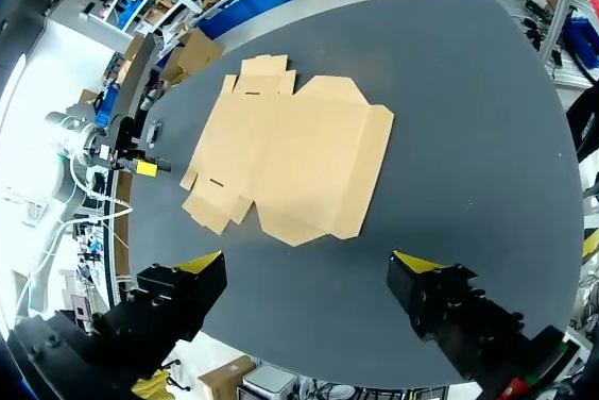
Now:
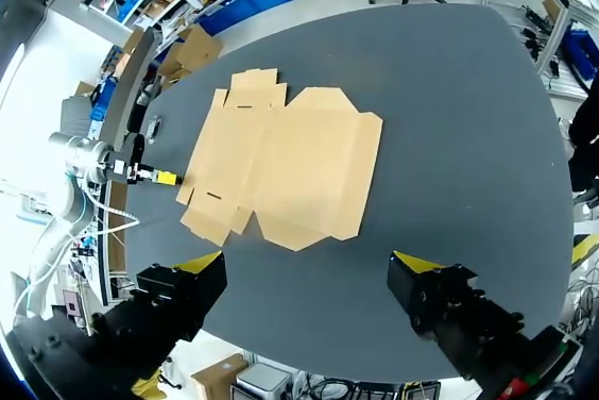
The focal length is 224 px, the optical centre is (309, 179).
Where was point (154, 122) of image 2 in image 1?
[153, 127]
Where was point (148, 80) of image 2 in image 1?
[150, 85]
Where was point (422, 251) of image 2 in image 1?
[422, 250]
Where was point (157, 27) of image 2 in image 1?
[158, 32]
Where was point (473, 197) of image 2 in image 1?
[476, 193]
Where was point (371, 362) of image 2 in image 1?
[369, 368]
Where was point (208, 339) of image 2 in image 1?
[212, 342]
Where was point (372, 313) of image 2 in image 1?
[369, 317]
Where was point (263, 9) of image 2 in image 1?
[262, 10]
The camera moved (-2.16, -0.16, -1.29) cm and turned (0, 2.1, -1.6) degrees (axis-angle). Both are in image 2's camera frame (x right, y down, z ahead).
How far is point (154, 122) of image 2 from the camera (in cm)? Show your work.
In image 1: (153, 127)
Lens distortion: too large to triangulate
Depth by eye ≈ 60.3 cm
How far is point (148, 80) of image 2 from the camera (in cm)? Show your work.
In image 1: (150, 85)
Lens distortion: too large to triangulate
Depth by eye ≈ 218.0 cm
